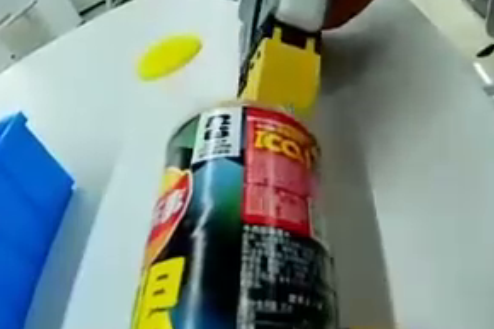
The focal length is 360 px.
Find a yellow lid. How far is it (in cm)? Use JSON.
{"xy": [172, 51], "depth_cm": 35.0}
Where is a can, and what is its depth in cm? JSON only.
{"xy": [234, 307], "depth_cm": 8.1}
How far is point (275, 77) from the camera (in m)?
0.140
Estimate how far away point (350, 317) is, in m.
0.128
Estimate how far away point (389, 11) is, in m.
0.265
